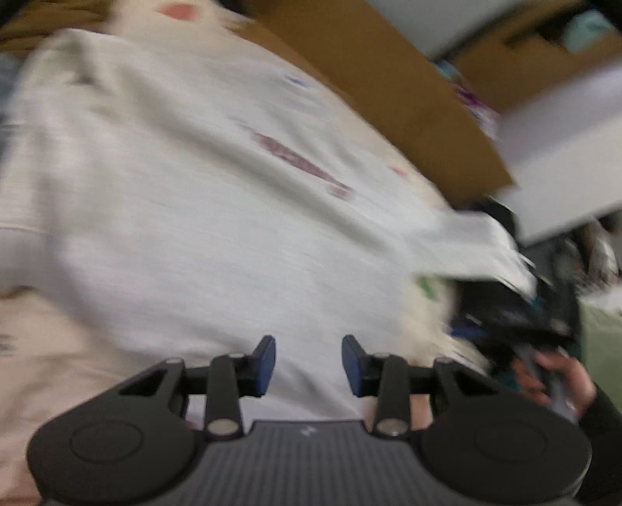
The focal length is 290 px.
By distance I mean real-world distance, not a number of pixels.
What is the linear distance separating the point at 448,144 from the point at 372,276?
39.6 cm

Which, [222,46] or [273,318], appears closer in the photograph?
[273,318]

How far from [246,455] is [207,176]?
317 mm

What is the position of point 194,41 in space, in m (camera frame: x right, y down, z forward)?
(-0.188, -0.370, 0.331)

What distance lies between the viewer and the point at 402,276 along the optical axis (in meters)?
0.464

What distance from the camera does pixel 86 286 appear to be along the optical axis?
0.667ft

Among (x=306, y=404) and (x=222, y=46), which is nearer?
(x=306, y=404)

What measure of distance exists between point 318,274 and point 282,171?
0.149 m

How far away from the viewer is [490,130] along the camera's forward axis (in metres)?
0.517

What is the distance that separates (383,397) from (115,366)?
0.771 feet

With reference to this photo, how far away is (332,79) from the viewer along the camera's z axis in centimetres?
59.4

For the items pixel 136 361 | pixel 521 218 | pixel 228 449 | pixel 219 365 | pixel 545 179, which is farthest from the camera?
pixel 521 218

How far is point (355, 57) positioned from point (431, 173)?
0.340 meters

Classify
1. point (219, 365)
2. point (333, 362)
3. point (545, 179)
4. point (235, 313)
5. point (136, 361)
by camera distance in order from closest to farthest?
1. point (219, 365)
2. point (136, 361)
3. point (235, 313)
4. point (333, 362)
5. point (545, 179)

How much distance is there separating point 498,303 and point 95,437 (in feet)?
2.042

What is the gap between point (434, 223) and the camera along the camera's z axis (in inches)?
22.95

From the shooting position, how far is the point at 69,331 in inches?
7.19

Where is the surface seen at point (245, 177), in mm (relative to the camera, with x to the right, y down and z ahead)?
(-81, -113, 340)

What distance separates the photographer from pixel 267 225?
340mm

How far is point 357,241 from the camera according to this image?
42.5 cm

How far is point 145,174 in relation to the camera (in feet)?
0.871

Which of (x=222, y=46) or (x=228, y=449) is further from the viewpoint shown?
(x=222, y=46)

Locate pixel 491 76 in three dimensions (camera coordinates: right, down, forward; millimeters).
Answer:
(552, -581, 590)
